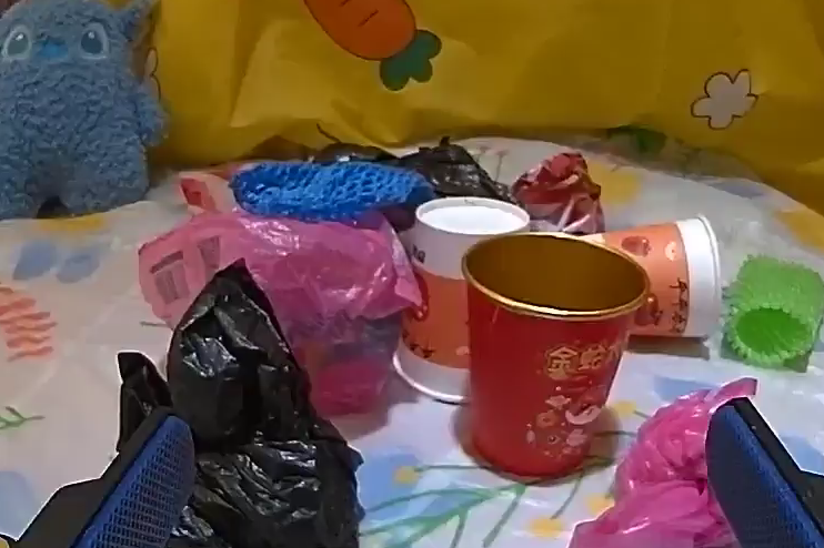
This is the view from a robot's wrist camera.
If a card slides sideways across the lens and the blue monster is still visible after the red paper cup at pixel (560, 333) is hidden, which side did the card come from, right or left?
right
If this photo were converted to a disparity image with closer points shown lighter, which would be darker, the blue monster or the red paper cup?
the blue monster
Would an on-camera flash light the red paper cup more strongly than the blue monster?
yes
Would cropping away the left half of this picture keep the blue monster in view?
no
